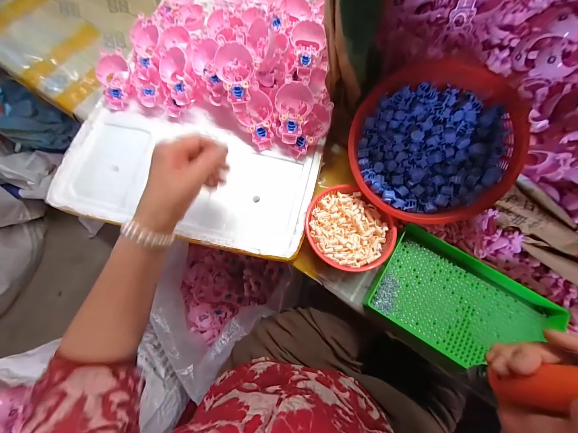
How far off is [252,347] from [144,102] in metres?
0.480

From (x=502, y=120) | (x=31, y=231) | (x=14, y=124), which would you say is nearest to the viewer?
(x=502, y=120)

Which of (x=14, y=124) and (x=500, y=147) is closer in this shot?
(x=500, y=147)

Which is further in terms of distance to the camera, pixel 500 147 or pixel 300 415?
pixel 500 147

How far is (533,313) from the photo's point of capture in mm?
361

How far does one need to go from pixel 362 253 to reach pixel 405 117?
218mm

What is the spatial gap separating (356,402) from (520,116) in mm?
455

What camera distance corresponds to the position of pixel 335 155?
0.458m

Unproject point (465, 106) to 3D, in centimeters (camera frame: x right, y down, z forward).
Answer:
(24.9, -15.5, 34.4)

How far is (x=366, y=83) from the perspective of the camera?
1.252ft

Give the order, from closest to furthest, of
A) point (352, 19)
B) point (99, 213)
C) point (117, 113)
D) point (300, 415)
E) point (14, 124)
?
point (300, 415) < point (352, 19) < point (99, 213) < point (117, 113) < point (14, 124)

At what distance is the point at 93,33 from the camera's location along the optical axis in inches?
22.60

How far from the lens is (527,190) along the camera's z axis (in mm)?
376

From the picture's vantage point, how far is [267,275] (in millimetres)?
731

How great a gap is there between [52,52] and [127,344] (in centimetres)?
70.4

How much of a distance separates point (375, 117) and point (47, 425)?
498 mm

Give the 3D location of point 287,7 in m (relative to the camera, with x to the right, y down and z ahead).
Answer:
(-0.003, -0.385, 0.450)

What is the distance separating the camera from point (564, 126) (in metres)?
0.392

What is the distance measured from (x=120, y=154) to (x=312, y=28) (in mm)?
401

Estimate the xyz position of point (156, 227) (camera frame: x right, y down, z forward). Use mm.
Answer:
(-142, 12, 262)

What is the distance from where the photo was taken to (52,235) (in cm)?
117.6

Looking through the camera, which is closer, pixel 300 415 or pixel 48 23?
pixel 300 415

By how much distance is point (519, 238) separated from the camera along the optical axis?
370 mm
